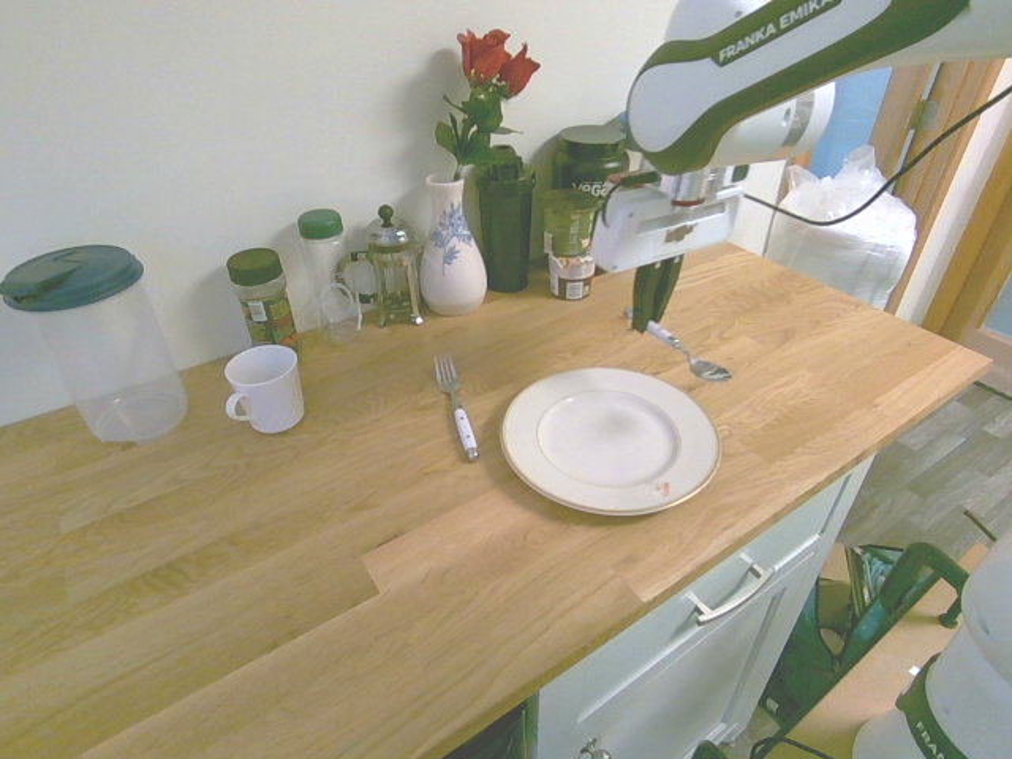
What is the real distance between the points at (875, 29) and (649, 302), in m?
0.386
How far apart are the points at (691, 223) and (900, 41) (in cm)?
33.1
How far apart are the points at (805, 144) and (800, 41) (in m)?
0.159
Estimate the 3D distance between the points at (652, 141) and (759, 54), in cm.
10.0
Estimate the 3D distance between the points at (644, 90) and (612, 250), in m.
0.172
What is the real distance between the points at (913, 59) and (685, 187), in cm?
25.8
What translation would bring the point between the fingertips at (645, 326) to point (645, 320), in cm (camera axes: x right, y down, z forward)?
-0.5, -0.6, -2.4
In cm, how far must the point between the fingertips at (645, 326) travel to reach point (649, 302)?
4.6
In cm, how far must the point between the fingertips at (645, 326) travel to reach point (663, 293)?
5.1
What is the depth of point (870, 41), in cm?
36.1
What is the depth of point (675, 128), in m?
0.474
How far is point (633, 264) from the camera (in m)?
0.661
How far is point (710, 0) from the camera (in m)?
0.534
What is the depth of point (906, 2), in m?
0.342
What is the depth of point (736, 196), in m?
0.694
